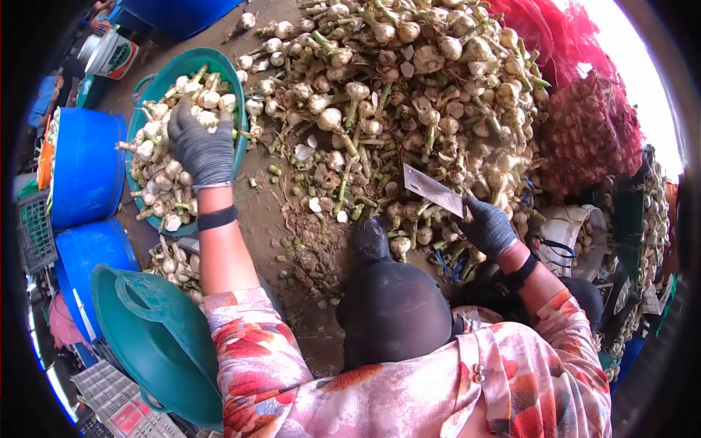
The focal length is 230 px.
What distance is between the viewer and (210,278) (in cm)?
25.5

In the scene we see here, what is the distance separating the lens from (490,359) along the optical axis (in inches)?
6.63

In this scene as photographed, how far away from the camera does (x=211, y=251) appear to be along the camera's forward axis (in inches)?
10.09

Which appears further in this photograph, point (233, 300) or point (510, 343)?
point (233, 300)

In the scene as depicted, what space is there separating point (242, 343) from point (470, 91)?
0.59 metres

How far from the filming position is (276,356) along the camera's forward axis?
0.21 metres

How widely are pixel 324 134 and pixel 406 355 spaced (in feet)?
1.84

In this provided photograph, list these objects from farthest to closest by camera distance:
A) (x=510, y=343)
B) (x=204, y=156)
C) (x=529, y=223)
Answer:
(x=529, y=223)
(x=204, y=156)
(x=510, y=343)

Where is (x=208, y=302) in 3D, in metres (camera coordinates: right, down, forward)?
(-0.196, 0.109, 0.247)

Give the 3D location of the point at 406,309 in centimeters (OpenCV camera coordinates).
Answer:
(5.3, 8.4, 20.3)

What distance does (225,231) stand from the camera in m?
0.27

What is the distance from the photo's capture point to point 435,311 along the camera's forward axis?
8.13 inches

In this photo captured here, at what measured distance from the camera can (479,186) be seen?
485mm

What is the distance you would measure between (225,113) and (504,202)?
61.7 centimetres

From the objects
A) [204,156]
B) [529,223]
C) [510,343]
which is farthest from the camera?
[529,223]

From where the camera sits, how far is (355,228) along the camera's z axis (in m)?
0.63

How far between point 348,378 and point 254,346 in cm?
11.9

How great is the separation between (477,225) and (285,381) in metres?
0.37

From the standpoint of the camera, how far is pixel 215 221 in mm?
263

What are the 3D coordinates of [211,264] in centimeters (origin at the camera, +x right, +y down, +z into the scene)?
(-18.9, 5.5, 25.5)

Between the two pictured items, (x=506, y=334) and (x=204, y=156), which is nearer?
(x=506, y=334)

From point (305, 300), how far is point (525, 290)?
61.9 cm
